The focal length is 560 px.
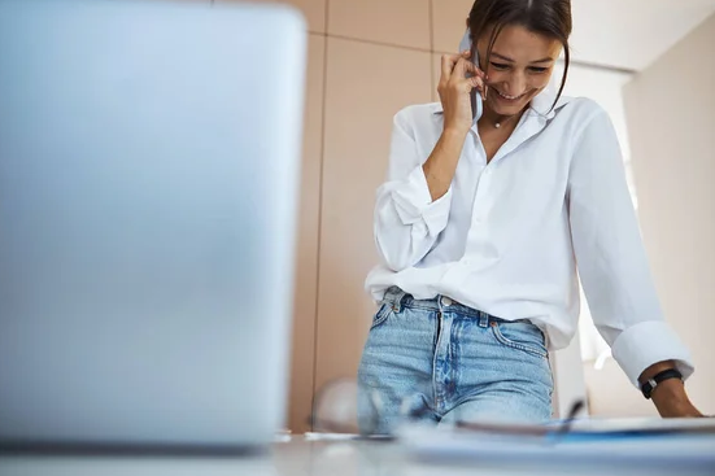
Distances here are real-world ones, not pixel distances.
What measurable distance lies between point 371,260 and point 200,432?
135cm

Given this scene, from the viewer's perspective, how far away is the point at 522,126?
3.06 feet

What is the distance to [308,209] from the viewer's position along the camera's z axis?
1.59 m

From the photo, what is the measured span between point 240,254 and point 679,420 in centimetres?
34

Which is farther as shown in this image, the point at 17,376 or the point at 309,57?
the point at 309,57

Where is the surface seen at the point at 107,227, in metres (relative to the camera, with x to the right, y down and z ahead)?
(-0.12, 0.00, 0.26)

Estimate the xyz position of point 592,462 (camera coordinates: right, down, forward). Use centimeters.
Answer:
(10, 10, 25)

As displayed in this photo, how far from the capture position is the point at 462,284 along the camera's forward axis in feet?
2.54

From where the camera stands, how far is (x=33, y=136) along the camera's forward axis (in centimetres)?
26

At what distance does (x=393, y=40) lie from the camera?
1.81 meters

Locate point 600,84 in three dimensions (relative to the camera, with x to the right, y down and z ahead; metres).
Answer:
(1.03, -0.65, 2.40)

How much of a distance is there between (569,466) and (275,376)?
0.45 ft

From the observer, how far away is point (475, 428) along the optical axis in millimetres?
335

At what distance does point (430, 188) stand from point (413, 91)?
3.32ft

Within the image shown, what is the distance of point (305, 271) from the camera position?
1.57 metres

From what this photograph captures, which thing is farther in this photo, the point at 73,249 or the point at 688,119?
the point at 688,119

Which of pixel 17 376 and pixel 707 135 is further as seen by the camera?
pixel 707 135

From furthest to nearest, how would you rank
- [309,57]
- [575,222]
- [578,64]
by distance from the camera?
[578,64], [309,57], [575,222]

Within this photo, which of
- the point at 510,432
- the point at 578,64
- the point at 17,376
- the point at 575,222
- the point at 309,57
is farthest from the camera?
the point at 578,64

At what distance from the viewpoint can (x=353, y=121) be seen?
169cm

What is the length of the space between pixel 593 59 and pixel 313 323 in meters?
1.60

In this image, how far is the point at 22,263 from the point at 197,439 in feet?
0.37

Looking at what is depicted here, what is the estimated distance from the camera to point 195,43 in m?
0.28
